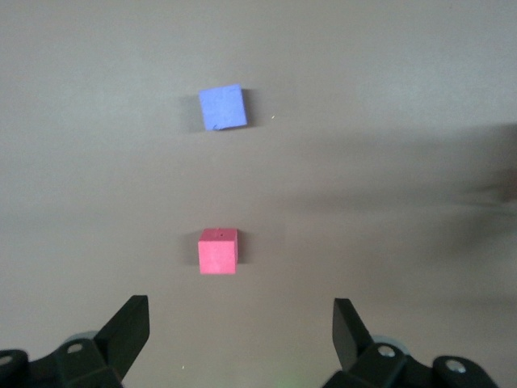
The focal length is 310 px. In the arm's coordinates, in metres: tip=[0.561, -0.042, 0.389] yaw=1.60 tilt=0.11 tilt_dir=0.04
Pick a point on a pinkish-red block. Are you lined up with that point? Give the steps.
Pinkish-red block: at (218, 242)
Going straight down, the gripper lands at: (254, 187)
Gap right in the picture ≈ -0.060 m
Gap up in the picture ≈ -0.081 m
Picture right, in the arm's axes = (cos(yaw), sin(yaw)) = (cos(1.60), sin(1.60)) = (-0.029, 1.000)
Picture up, in the arm's axes = (-sin(yaw), cos(yaw)) = (-1.000, -0.029)
Move = gap right × picture right + gap up × picture up = -0.060 × (-0.029, 1.000) + (-0.081) × (-1.000, -0.029) = (0.083, -0.058) m
New position = tip + move = (0.561, -0.042) + (0.083, -0.058) = (0.644, -0.100) m
Length of the move = √(0.083² + (-0.058)²) = 0.101 m
Lined up (within 0.02 m)? 0.101 ≥ 0.02, so no
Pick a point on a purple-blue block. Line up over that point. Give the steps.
Purple-blue block: at (221, 103)
Going straight down, the gripper lands at: (254, 187)
Gap right in the picture ≈ -0.044 m
Gap up in the picture ≈ 0.139 m
Picture right, in the arm's axes = (cos(yaw), sin(yaw)) = (cos(1.60), sin(1.60)) = (-0.029, 1.000)
Picture up, in the arm's axes = (-sin(yaw), cos(yaw)) = (-1.000, -0.029)
Move = gap right × picture right + gap up × picture up = -0.044 × (-0.029, 1.000) + 0.139 × (-1.000, -0.029) = (-0.138, -0.048) m
New position = tip + move = (0.561, -0.042) + (-0.138, -0.048) = (0.423, -0.090) m
Length of the move = √((-0.138)² + (-0.048)²) = 0.146 m
Lined up before moving (within 0.02 m)? 0.146 ≥ 0.02, so no
